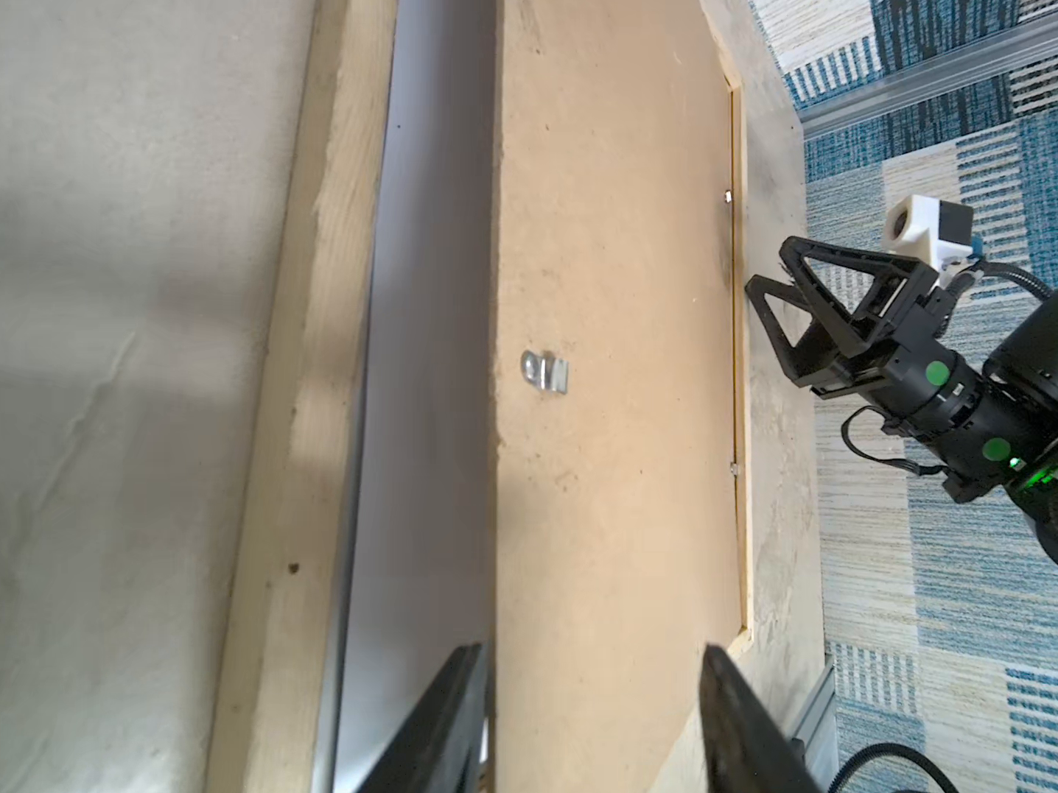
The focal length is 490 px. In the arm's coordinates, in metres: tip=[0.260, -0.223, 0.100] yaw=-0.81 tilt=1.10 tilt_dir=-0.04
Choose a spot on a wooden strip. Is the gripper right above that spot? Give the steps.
Wooden strip: at (276, 634)
Spot straight below the gripper: (351, 619)
Gap right in the image ≈ -0.021 m
Gap up in the image ≈ 0.000 m
Image right, in the arm's axes = (cos(yaw), sin(yaw)) = (cos(-0.81), sin(-0.81)) = (0.689, -0.724)
Image up, in the arm's axes = (-sin(yaw), cos(yaw)) = (0.724, 0.689)
Move = gap right × image right + gap up × image up = -0.021 × (0.689, -0.724) + 0.000 × (0.724, 0.689) = (-0.014, 0.015) m
Goal = tip + move = (0.260, -0.223) + (-0.014, 0.015) = (0.246, -0.208) m
Length of the move = √((-0.014)² + 0.015²) = 0.021 m
Lined up (within 0.02 m)? 0.021 ≥ 0.02, so no
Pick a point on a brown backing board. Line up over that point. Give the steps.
Brown backing board: at (620, 566)
Spot straight below the gripper: (351, 619)
Gap right in the image ≈ 0.083 m
Gap up in the image ≈ 0.008 m
Image right, in the arm's axes = (cos(yaw), sin(yaw)) = (cos(-0.81), sin(-0.81)) = (0.689, -0.724)
Image up, in the arm's axes = (-sin(yaw), cos(yaw)) = (0.724, 0.689)
Move = gap right × image right + gap up × image up = 0.083 × (0.689, -0.724) + 0.008 × (0.724, 0.689) = (0.063, -0.055) m
Goal = tip + move = (0.260, -0.223) + (0.063, -0.055) = (0.323, -0.278) m
Length of the move = √(0.063² + (-0.055)²) = 0.084 m
Lined up before the move (within 0.02 m)? 0.084 ≥ 0.02, so no
